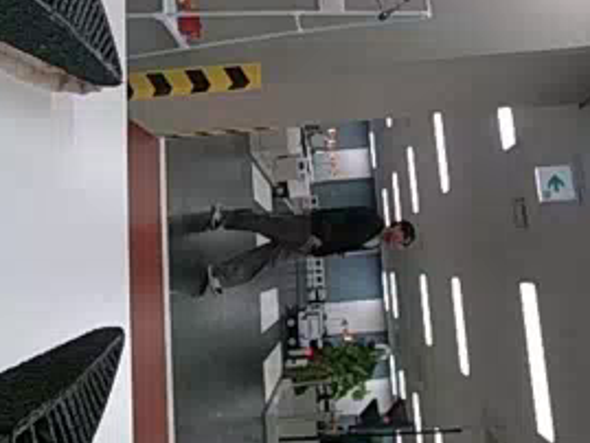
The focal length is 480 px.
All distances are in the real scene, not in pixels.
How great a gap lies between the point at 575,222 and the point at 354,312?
7.04 metres

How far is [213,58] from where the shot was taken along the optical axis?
7.445 feet

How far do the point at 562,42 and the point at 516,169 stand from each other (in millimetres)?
2066

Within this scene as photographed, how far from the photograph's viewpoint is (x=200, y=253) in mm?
4131

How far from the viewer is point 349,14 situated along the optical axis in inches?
78.94

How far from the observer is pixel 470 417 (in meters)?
6.23

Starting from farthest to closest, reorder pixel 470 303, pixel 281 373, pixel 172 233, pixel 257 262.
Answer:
1. pixel 281 373
2. pixel 470 303
3. pixel 257 262
4. pixel 172 233

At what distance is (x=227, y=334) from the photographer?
4.79 metres

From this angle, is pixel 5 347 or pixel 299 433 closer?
pixel 5 347

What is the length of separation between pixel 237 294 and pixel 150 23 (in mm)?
3677

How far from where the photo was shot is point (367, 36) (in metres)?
2.21

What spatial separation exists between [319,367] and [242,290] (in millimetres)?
3919

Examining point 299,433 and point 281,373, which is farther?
point 281,373

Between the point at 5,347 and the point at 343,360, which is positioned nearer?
the point at 5,347

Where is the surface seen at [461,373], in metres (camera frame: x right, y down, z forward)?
(2.320, 2.118, 6.599)

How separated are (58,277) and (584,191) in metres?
3.25

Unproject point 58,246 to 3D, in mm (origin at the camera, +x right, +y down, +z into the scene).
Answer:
(-245, 26, 500)

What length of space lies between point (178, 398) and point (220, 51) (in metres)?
2.33

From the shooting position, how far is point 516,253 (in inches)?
165.40

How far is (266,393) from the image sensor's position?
6.66 m

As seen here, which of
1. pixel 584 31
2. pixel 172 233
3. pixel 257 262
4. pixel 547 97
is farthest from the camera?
pixel 257 262

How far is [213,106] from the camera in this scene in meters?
2.57

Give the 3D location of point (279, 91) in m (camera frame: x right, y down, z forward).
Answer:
(-0.077, -0.664, 2.400)
